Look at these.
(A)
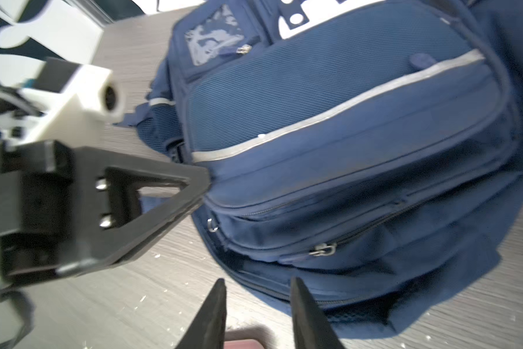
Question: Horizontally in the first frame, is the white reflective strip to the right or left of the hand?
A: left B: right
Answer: B: right

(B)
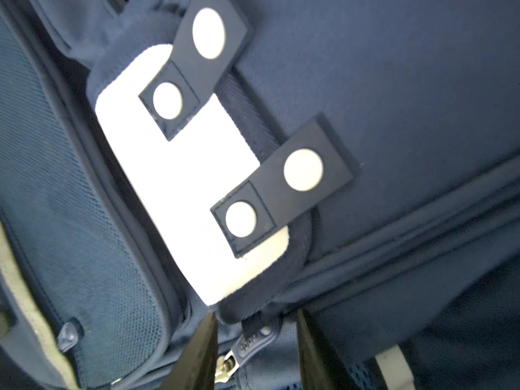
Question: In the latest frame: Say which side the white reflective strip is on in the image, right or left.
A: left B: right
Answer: B: right

